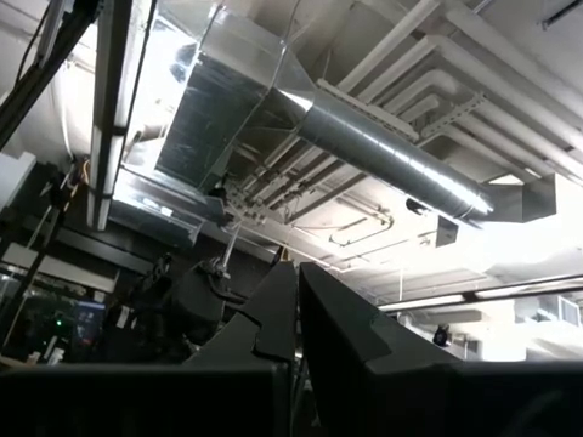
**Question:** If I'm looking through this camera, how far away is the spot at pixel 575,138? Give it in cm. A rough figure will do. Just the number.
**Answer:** 210

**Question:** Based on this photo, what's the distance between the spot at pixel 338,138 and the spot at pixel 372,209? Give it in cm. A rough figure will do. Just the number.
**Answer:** 129

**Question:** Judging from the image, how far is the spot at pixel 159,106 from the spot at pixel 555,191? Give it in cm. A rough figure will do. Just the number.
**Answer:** 240

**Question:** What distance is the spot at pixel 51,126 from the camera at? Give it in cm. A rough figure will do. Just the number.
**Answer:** 326

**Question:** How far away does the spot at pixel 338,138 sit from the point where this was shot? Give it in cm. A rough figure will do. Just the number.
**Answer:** 203

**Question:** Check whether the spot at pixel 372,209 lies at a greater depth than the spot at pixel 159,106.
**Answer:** Yep.

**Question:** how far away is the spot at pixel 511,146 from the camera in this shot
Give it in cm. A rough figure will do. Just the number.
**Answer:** 230

